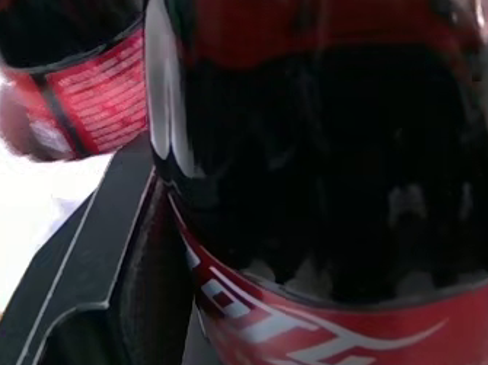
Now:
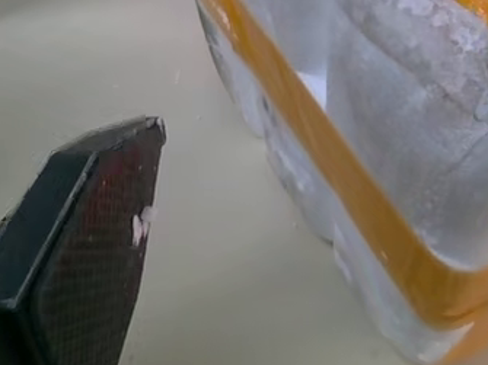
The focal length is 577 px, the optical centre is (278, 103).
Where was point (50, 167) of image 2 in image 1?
on the gripper
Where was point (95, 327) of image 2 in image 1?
on the gripper
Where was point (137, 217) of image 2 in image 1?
on the gripper
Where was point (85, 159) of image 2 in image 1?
on the gripper
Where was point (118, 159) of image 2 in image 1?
on the gripper
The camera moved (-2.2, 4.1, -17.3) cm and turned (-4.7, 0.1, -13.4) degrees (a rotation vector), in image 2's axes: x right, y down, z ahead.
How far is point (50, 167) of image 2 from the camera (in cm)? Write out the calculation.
In image 1: it moves with the camera, so can't triangulate
Depth ≈ 7.5 cm
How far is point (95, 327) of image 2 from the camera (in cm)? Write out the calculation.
In image 1: it moves with the camera, so can't triangulate
Depth ≈ 7.2 cm
